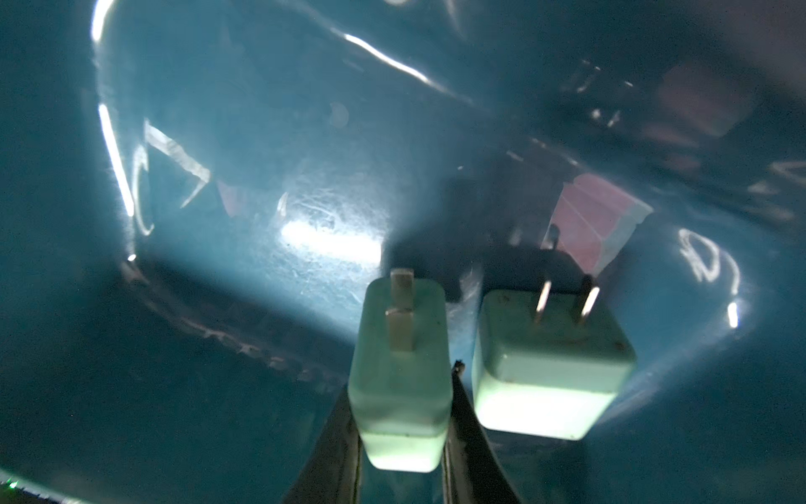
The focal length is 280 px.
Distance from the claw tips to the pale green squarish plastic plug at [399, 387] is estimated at 2.8 centimeters.
